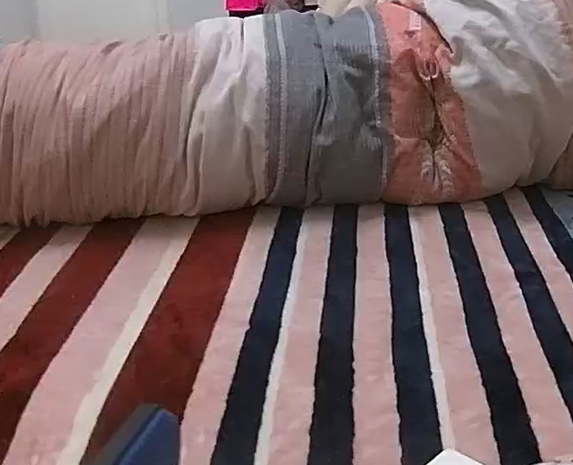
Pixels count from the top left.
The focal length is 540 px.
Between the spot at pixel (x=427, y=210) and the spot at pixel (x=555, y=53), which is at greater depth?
the spot at pixel (x=427, y=210)
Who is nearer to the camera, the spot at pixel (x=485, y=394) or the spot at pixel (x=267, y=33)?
the spot at pixel (x=485, y=394)
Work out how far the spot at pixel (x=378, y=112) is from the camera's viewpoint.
about 0.634 metres
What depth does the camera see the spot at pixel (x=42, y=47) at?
about 0.671 metres
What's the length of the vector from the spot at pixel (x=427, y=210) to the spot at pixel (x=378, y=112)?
about 0.150 metres
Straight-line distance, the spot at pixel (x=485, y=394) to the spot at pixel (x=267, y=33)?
about 0.516 metres
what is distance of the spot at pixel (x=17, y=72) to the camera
about 0.629 metres
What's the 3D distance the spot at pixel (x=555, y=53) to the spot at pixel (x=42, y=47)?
about 0.675 metres
